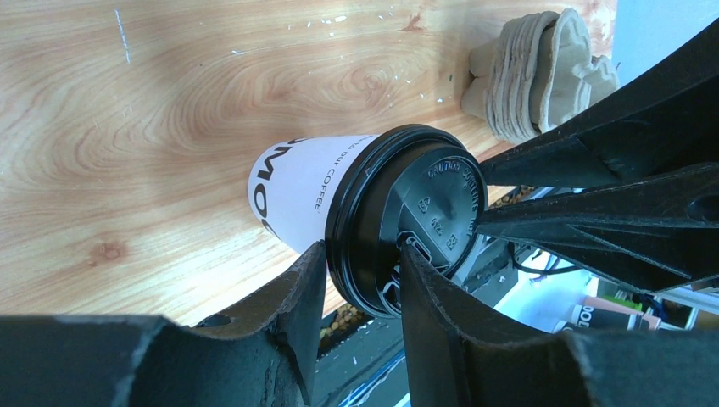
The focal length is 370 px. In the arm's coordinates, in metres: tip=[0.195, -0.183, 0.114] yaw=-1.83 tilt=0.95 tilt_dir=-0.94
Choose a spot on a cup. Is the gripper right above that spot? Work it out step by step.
Cup: at (368, 192)
Spot straight below the gripper: (273, 216)
Offset right in the image ≈ -0.002 m
Offset up in the image ≈ 0.024 m
Image right, in the arm's axes = (cos(yaw), sin(yaw)) = (cos(-1.83), sin(-1.83)) = (-0.256, -0.967)
Image up, in the arm's axes = (-sin(yaw), cos(yaw)) = (0.967, -0.256)
Move = offset right × image right + offset up × image up = -0.002 × (-0.256, -0.967) + 0.024 × (0.967, -0.256) = (0.024, -0.004) m
Target = tip + move = (0.195, -0.183) + (0.024, -0.004) = (0.219, -0.187) m
Distance to move = √(0.024² + (-0.004)²) = 0.024 m
Lined up (within 0.02 m)? 0.024 ≥ 0.02, so no
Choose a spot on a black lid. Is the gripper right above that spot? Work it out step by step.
Black lid: at (410, 197)
Spot straight below the gripper: (273, 216)
Offset right in the image ≈ 0.014 m
Offset up in the image ≈ 0.022 m
Image right, in the arm's axes = (cos(yaw), sin(yaw)) = (cos(-1.83), sin(-1.83)) = (-0.256, -0.967)
Image up, in the arm's axes = (-sin(yaw), cos(yaw)) = (0.967, -0.256)
Move = offset right × image right + offset up × image up = 0.014 × (-0.256, -0.967) + 0.022 × (0.967, -0.256) = (0.018, -0.019) m
Target = tip + move = (0.195, -0.183) + (0.018, -0.019) = (0.213, -0.202) m
Distance to move = √(0.018² + (-0.019)²) = 0.026 m
Lined up (within 0.02 m)? 0.026 ≥ 0.02, so no
